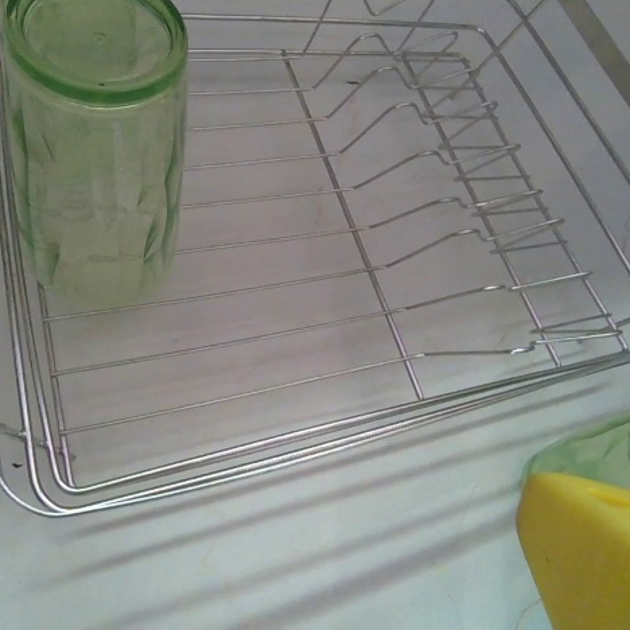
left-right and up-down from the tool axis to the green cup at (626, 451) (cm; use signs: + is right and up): (18, -10)
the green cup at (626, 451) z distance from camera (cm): 25
